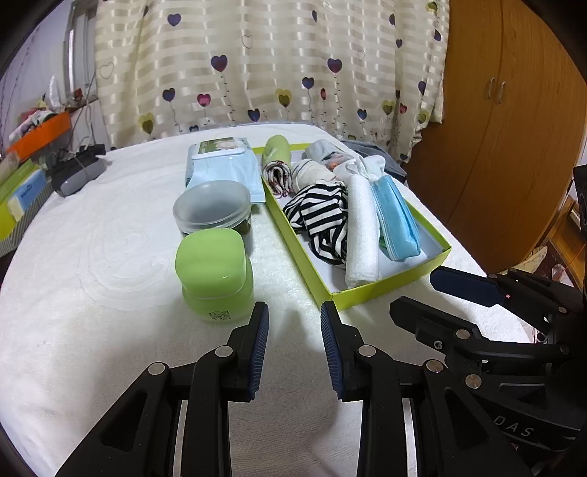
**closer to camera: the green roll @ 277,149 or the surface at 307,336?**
The surface at 307,336, it seems.

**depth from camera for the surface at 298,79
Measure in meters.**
I'd estimate 0.612 meters.

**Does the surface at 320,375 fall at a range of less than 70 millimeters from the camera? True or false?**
false

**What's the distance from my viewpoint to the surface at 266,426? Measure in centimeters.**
11.3 centimeters.

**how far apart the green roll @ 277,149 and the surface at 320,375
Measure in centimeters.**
roughly 25.8 centimeters

